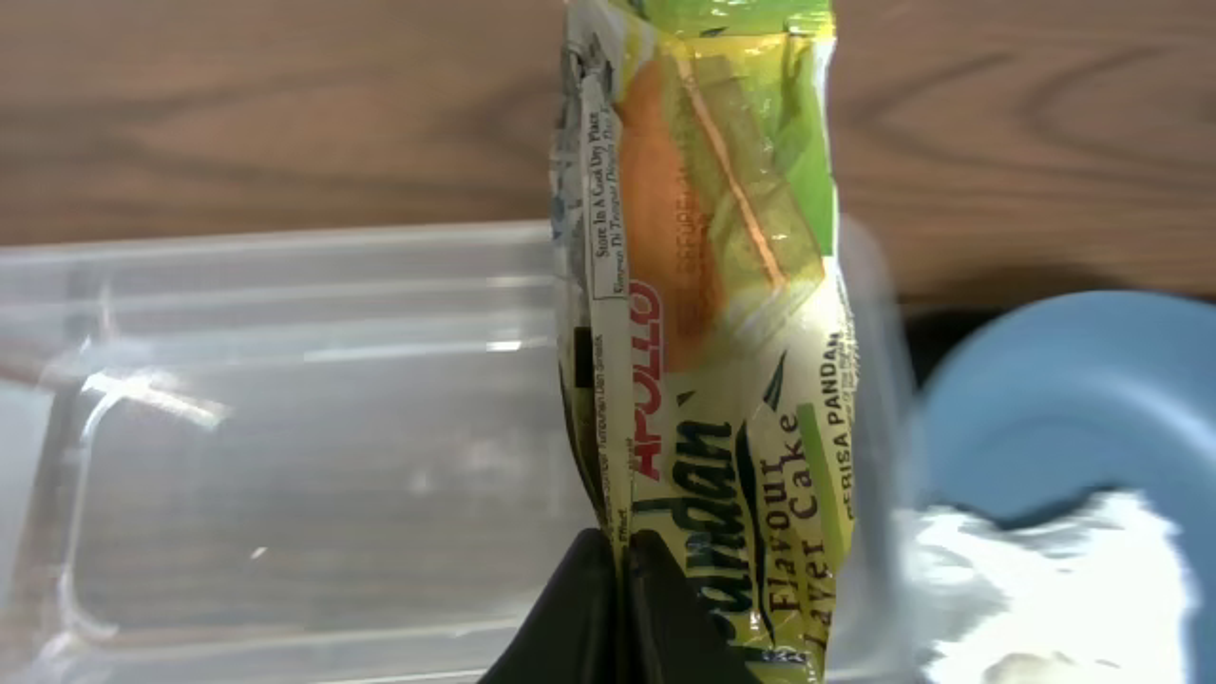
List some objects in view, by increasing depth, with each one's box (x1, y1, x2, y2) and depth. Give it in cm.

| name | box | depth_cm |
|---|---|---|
| white crumpled plastic | [912, 492, 1201, 684] | 23.4 |
| clear plastic container | [0, 222, 910, 684] | 26.5 |
| blue round lid | [925, 293, 1216, 682] | 27.2 |

